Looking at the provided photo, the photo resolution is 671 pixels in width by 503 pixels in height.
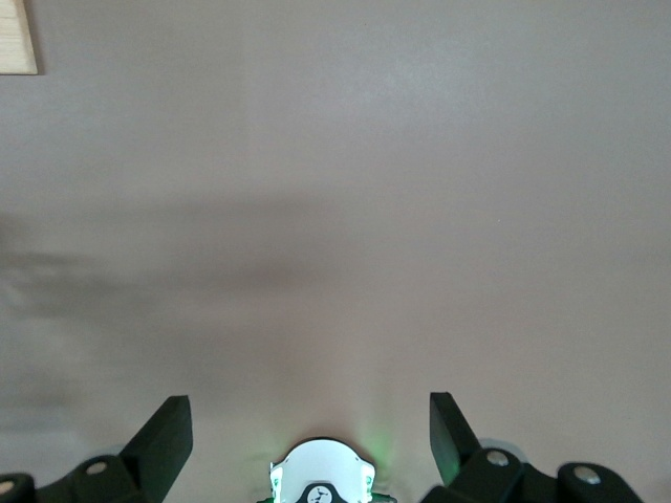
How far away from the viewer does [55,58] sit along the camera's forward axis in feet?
1.780

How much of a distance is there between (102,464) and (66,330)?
26.64 inches

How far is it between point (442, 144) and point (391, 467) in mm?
578

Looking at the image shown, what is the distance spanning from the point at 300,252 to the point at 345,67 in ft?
0.886

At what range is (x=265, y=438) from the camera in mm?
723

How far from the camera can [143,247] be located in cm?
62.0

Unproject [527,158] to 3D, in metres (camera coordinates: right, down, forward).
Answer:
(0.275, -0.137, 0.584)

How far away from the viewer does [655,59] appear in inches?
21.53

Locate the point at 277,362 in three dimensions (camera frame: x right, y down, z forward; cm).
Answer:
(-10.2, 18.2, 67.8)

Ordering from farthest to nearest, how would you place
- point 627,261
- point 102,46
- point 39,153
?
1. point 627,261
2. point 39,153
3. point 102,46

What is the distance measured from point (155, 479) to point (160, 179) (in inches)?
21.31

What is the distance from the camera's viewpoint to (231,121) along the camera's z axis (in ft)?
1.863

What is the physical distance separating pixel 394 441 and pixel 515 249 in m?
0.398

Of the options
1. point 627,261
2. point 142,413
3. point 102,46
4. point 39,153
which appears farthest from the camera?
point 142,413

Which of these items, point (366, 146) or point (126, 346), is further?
point (126, 346)

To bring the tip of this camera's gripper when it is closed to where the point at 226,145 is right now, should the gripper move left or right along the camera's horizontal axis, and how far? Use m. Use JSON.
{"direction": "left", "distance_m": 0.148}

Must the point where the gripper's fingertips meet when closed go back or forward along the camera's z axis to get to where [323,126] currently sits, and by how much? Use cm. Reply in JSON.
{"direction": "forward", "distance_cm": 40.7}

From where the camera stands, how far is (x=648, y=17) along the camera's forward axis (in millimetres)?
532

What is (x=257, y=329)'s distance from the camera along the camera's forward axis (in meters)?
0.660

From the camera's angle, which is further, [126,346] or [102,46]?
[126,346]

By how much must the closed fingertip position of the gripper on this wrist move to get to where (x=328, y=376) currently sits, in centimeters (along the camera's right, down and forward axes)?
(-0.5, 15.0, 52.3)

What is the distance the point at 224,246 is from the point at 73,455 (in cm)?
50.0

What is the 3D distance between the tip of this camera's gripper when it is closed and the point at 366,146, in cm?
46.9

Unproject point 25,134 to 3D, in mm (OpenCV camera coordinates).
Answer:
(-444, -168, 570)

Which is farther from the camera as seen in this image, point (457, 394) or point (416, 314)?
point (457, 394)

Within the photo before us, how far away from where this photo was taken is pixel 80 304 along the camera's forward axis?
645mm

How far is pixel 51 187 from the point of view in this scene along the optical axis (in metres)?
0.592
